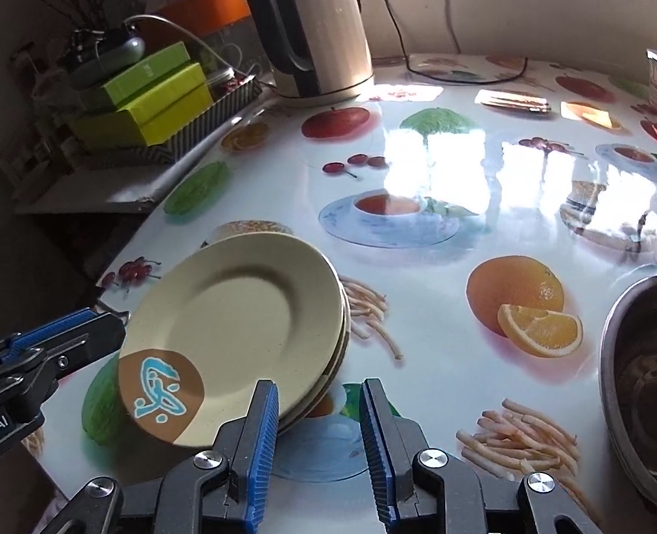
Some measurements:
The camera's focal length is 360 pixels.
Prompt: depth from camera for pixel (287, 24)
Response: The camera is 363 mm from pixel (287, 24).

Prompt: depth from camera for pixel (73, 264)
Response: The camera is 873 mm from pixel (73, 264).

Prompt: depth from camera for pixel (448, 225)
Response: The camera is 252 mm from pixel (448, 225).

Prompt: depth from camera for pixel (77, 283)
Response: The camera is 890 mm from pixel (77, 283).

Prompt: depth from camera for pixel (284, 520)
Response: The camera is 145 mm from pixel (284, 520).

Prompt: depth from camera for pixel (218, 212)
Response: The camera is 334 mm from pixel (218, 212).

